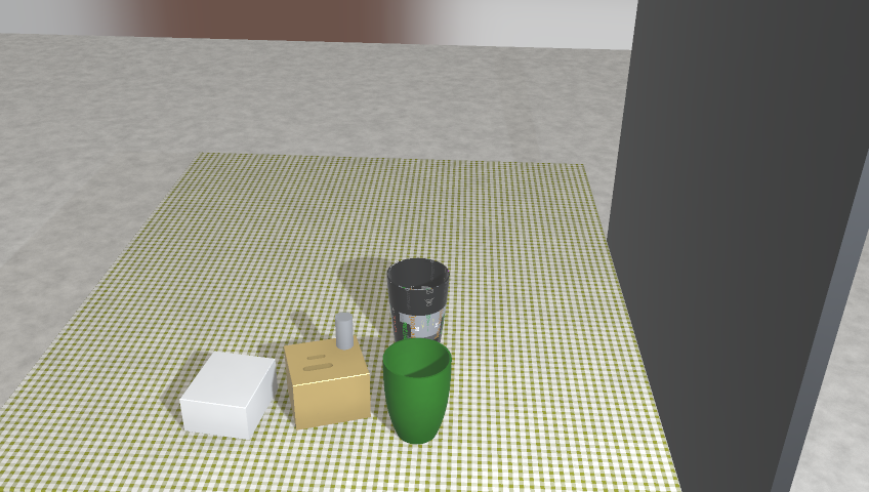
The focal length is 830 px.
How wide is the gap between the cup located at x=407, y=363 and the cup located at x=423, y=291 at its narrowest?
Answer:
Approximately 8.3 cm.
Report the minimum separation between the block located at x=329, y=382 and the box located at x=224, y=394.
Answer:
Approximately 1.3 cm.
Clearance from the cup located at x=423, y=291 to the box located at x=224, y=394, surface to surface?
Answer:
Approximately 17.0 cm.
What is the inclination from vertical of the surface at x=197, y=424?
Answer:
Approximately 0 degrees.
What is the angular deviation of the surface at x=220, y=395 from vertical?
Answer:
Approximately 90 degrees.
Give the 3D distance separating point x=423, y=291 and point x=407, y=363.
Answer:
Approximately 10.4 cm.
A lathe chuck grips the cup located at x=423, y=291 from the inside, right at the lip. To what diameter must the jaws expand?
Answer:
Approximately 8.3 cm.
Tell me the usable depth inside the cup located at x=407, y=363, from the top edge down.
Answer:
Approximately 11.2 cm.
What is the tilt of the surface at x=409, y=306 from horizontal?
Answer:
Approximately 85 degrees.
